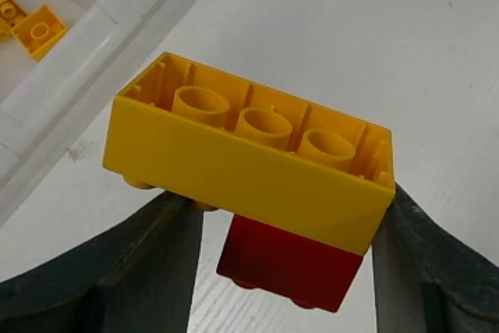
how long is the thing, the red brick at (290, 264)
3.1 cm

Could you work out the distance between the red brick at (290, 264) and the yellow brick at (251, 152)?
3.2 cm

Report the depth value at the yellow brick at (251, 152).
11.5 cm

